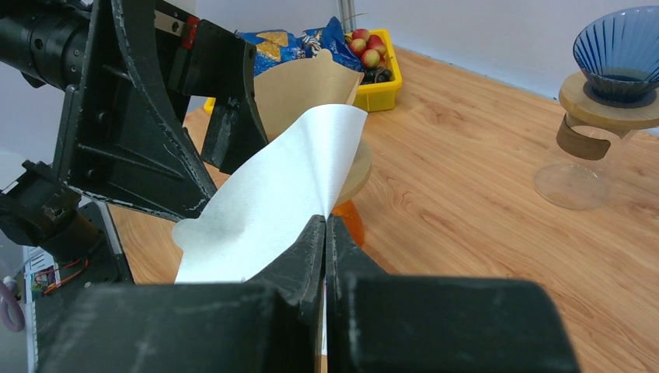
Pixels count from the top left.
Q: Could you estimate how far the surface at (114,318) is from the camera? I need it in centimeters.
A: about 3.2 cm
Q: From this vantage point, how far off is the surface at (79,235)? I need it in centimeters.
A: about 46.1 cm
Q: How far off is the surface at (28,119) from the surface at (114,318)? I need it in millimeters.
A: about 816 mm
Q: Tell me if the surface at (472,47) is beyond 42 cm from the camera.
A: yes
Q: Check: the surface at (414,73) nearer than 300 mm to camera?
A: no
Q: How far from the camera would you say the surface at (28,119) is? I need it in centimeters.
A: about 62.5 cm
